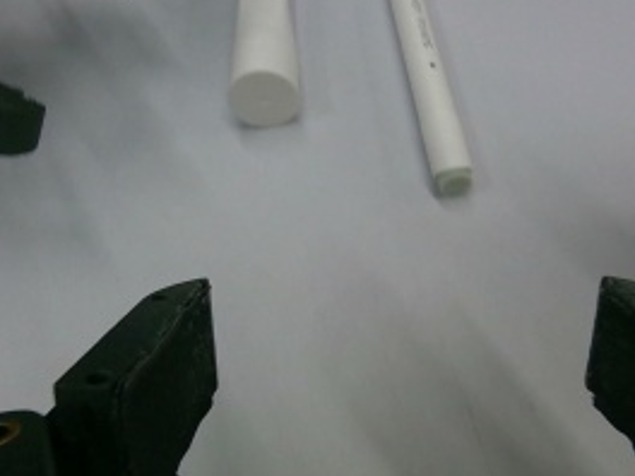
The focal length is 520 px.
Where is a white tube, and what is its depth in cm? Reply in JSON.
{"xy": [265, 63], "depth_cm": 17.0}
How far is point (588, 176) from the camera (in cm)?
16.3
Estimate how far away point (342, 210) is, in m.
0.167
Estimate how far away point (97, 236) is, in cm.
17.3
